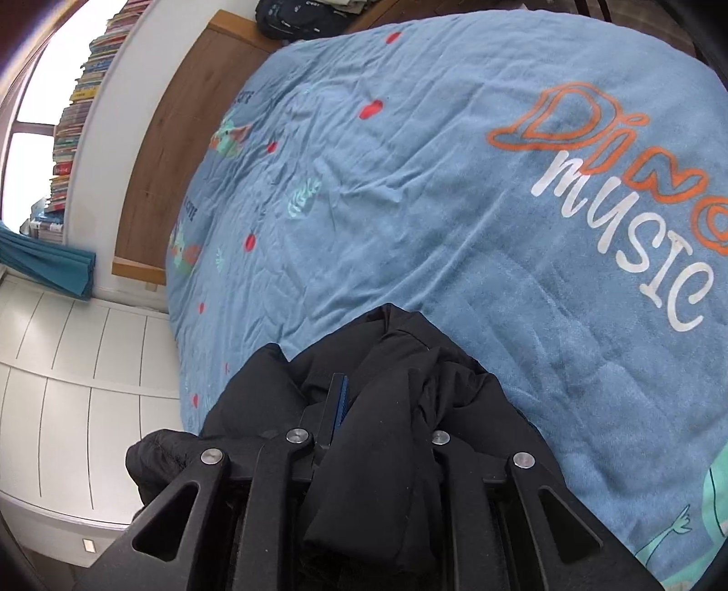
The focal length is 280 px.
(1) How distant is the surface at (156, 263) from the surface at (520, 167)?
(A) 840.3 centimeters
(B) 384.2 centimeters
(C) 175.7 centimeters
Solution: (C)
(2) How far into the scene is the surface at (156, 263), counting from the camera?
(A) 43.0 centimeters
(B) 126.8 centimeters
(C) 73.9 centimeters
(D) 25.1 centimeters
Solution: (B)
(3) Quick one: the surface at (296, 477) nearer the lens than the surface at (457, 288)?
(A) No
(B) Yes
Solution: (B)
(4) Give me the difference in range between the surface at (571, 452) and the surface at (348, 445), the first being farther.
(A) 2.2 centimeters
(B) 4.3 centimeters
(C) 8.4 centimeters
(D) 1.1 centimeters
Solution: (B)
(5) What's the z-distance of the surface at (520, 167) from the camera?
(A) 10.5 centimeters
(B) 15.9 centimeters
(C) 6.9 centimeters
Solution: (B)
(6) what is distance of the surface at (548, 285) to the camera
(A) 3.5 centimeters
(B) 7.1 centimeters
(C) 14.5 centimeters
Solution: (C)
